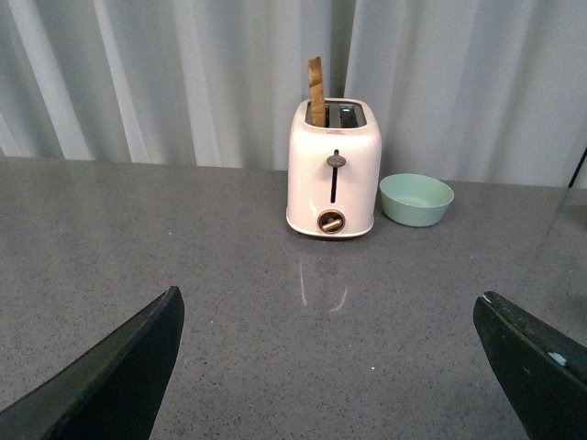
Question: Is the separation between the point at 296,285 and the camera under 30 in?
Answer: yes

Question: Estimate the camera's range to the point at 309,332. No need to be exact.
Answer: about 16 in

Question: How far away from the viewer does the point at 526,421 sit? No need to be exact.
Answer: about 3 in

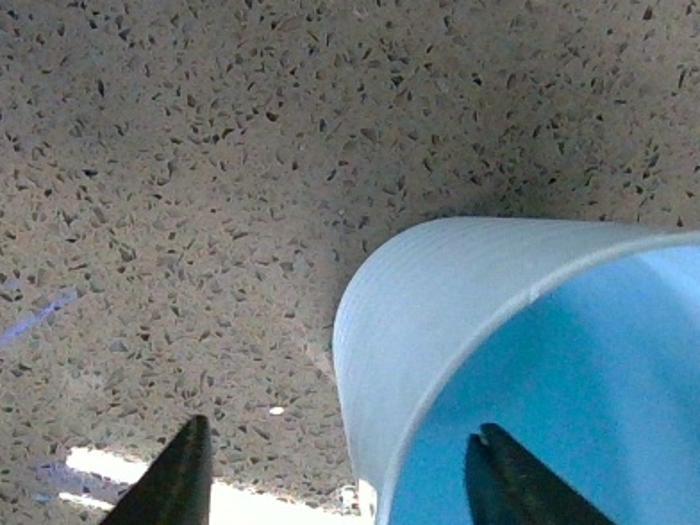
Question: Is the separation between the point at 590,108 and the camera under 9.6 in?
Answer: yes

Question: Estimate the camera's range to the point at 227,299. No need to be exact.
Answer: about 6 in

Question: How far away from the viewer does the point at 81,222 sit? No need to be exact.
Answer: about 6 in

